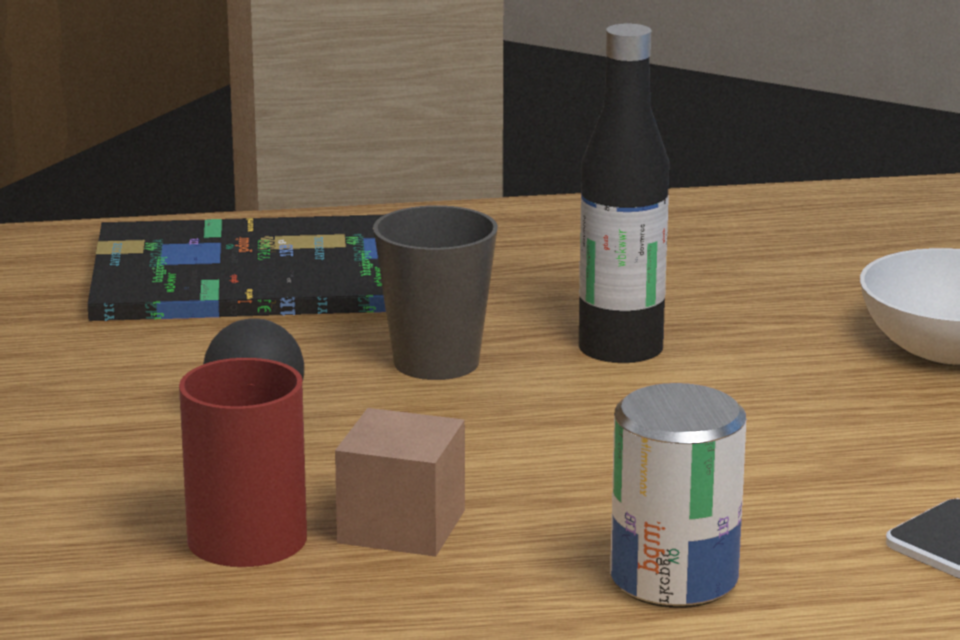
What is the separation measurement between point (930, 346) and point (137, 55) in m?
3.553

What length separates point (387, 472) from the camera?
56.10 inches

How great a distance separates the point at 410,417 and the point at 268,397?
0.284 feet

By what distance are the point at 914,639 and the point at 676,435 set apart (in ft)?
0.574

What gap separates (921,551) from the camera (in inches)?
56.24

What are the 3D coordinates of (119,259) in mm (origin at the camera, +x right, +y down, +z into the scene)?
(-272, -46, 1841)

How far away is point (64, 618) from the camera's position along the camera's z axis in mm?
1371

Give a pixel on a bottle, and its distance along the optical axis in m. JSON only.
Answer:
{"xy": [624, 212], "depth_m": 1.653}

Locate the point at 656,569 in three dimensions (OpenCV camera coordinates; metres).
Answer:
(0.099, 0.140, 1.371)

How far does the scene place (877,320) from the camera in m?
1.691

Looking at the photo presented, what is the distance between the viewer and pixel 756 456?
1562 mm

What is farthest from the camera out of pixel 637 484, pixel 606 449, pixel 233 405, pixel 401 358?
pixel 401 358

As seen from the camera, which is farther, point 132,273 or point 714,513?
point 132,273

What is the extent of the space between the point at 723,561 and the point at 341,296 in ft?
1.602

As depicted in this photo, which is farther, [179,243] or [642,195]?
[179,243]

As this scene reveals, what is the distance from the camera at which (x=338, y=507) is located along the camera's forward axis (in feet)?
4.736

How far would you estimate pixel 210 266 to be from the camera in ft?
5.997

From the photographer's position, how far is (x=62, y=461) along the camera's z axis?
1.554m

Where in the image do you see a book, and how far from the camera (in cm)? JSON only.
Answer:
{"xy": [235, 268], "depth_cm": 182.4}
